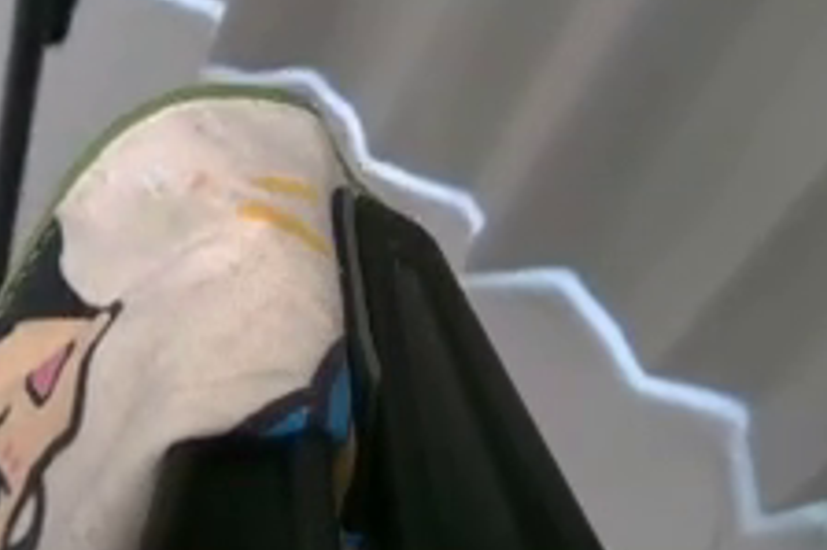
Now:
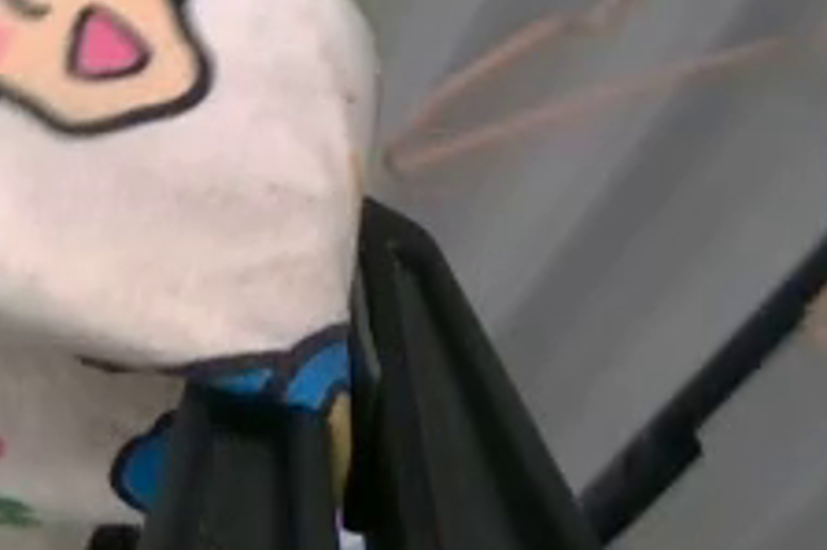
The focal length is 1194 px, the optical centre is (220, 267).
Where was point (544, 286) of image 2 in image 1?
out of view
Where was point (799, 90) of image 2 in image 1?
out of view
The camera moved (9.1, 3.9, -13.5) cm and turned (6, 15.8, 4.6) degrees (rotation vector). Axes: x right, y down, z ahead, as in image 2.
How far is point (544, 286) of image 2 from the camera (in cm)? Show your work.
Same point in image 1: out of view, so can't triangulate
Depth ≈ 128.2 cm
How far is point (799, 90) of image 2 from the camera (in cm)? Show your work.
Same point in image 1: out of view, so can't triangulate
Depth ≈ 109.0 cm
